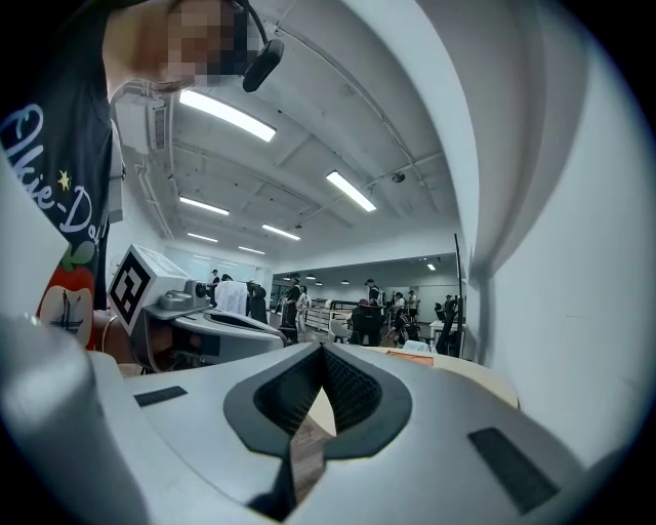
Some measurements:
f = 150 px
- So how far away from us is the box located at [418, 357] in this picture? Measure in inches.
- 25.8 in.
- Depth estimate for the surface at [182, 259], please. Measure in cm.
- Depth: 454.8 cm.
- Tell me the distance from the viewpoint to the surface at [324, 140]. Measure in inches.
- 77.7 in, roughly.
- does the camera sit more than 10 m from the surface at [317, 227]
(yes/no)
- no
